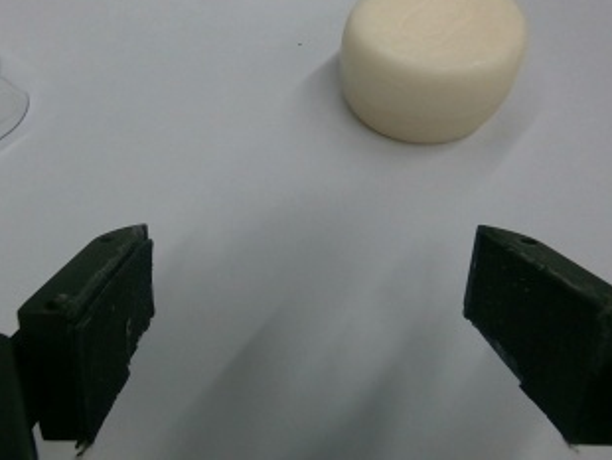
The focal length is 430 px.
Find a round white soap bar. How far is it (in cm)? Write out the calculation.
Pixel: (433, 38)
Endpoints: (340, 64), (518, 64)
Apparent size = 518 - 340 = 178 px
Actual size ~ 6.0 cm
Depth = focal length * actual size / apparent size = 430 * 6.0 / 178 = 14.5 cm
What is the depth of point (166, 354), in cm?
13.8
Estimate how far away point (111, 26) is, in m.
0.224
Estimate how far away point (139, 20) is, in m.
0.225
